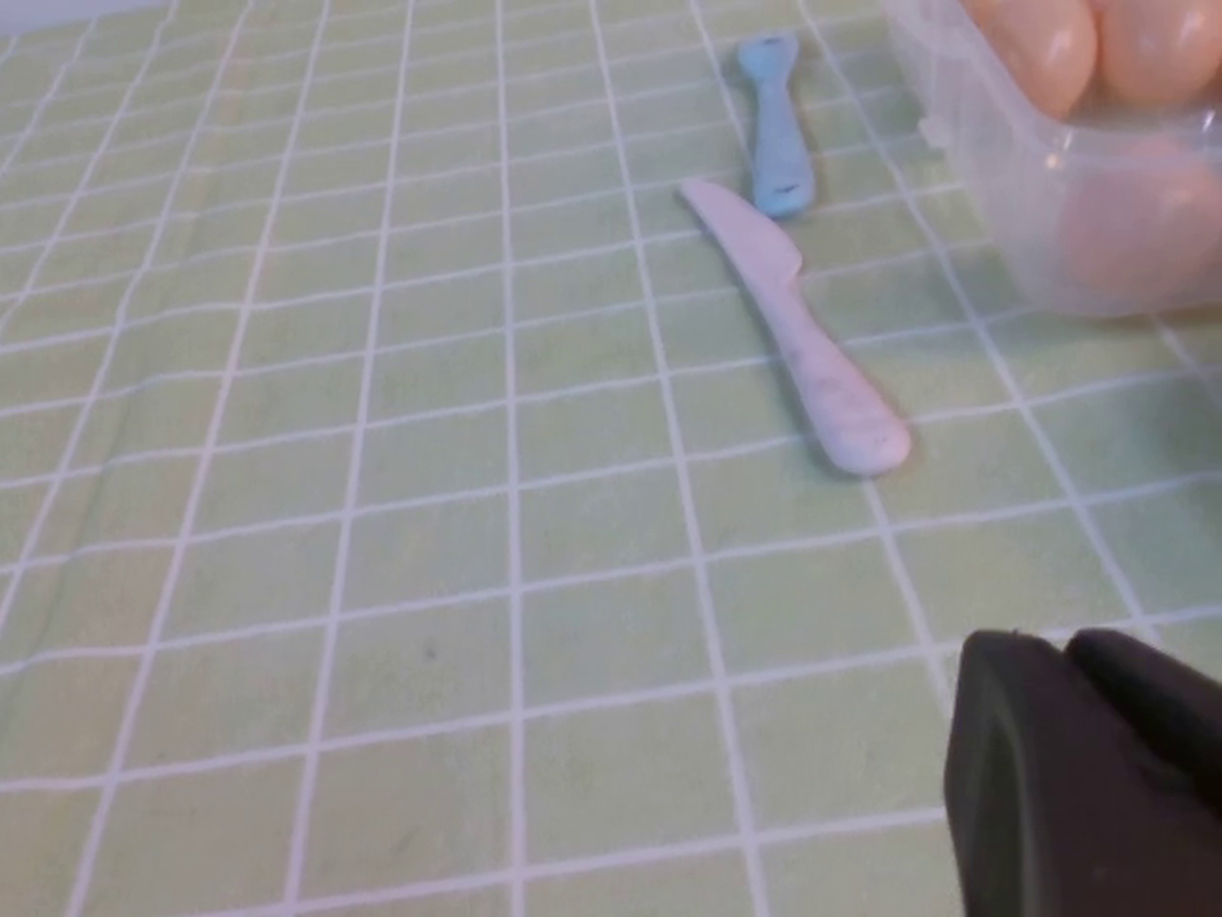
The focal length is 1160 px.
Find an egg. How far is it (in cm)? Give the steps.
Location: (1138, 237)
Edge pixels: (1139, 140), (1139, 297)
Span in the image = 297 − 140 = 157 px
Physical span ≈ 4.3 cm
Depth = focal length × physical span / span in the image = 1160 × 4.3 / 157 = 31.8 cm
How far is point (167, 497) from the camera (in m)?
0.353
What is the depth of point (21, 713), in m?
0.296
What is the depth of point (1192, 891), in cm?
6.8
